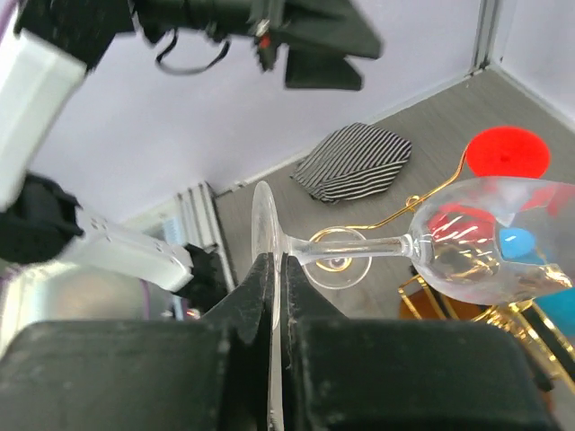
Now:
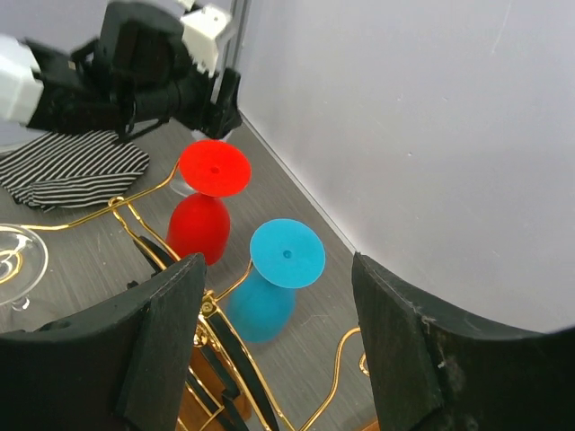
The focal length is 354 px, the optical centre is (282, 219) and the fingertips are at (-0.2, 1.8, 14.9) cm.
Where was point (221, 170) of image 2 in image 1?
[512, 157]
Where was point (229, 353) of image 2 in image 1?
[537, 331]
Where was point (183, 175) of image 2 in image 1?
[471, 168]
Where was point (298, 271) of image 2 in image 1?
out of view
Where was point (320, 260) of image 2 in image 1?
out of view
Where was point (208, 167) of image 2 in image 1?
[498, 156]
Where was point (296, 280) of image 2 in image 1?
out of view
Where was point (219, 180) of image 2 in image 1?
[510, 167]
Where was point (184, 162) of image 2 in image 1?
[471, 156]
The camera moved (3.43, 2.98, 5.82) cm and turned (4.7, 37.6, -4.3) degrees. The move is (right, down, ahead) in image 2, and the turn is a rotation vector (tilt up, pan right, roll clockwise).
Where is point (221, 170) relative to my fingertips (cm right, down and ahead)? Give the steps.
Same point in image 1: (512, 157)
Lens distortion: small, but the point shifts too little to triangulate reliably
Estimated depth ≈ 37.3 cm
Right of the camera = (x − centre x) × depth ÷ focal length = (221 − 282) × 37.3 ÷ 354 = -6.4 cm
Down from the camera = (y − centre y) × depth ÷ focal length = (170 − 219) × 37.3 ÷ 354 = -5.2 cm
Offset = (right, down, depth) − fingertips = (-6.4, -5.2, 37.3) − (-0.2, 1.8, 14.9) = (-6.2, -7.0, 22.4) cm
Would the fingertips close on that exact spot? no
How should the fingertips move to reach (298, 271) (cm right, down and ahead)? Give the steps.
Same point in image 1: out of view, so can't triangulate
Estimated depth ≈ 33.5 cm
Right of the camera = (x − centre x) × depth ÷ focal length = (298 − 282) × 33.5 ÷ 354 = 1.5 cm
Down from the camera = (y − centre y) × depth ÷ focal length = (271 − 219) × 33.5 ÷ 354 = 4.9 cm
Offset = (right, down, depth) − fingertips = (1.5, 4.9, 33.5) − (-0.2, 1.8, 14.9) = (1.7, 3.1, 18.6) cm
Would the fingertips close on that exact spot? no
